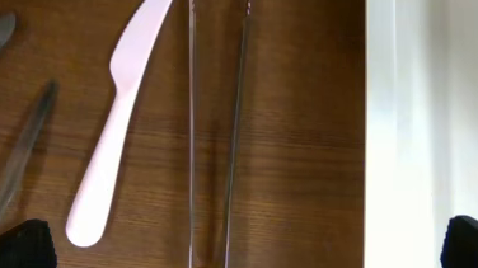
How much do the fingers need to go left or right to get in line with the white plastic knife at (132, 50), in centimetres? Roughly 7.5 centimetres left.
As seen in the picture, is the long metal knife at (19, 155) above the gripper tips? Yes.
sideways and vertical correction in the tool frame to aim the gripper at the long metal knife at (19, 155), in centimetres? It's 13.8 centimetres left and 6.8 centimetres down in the gripper's frame.
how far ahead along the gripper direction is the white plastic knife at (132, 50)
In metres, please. 0.177 metres forward.
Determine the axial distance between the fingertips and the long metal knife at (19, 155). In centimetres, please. 13.4 centimetres.
